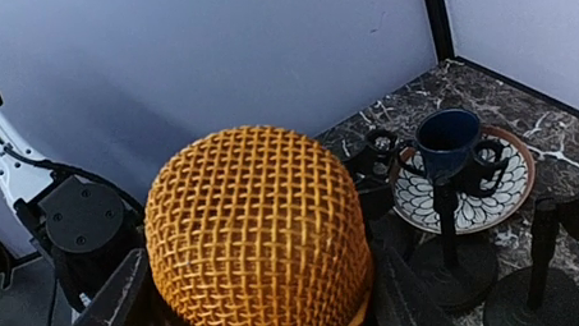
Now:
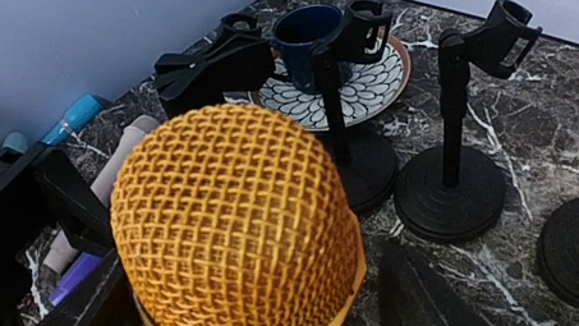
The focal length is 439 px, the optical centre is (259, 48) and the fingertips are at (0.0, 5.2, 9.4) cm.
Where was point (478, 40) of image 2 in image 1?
[568, 207]
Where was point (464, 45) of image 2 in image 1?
[555, 211]
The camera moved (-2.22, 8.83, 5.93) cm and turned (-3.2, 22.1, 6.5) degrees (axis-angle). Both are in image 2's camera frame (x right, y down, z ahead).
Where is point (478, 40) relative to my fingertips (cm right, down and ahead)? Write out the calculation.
In image 1: (568, 207)
Lens distortion: too large to triangulate
Depth by eye ≈ 27.6 cm
Right of the camera ≈ 15.1 cm
Down from the camera ≈ -0.5 cm
Offset = (right, down, depth) - fingertips = (15.1, -0.5, 27.6) - (0.0, 5.2, 9.4) = (15.1, -5.7, 18.2) cm
Between the fingers? no
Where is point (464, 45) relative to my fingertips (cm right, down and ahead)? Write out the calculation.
In image 1: (555, 211)
Lens distortion: too large to triangulate
Depth by eye ≈ 27.7 cm
Right of the camera ≈ 14.0 cm
Down from the camera ≈ -0.2 cm
Offset = (right, down, depth) - fingertips = (14.0, -0.2, 27.7) - (0.0, 5.2, 9.4) = (14.0, -5.4, 18.3) cm
Between the fingers? no
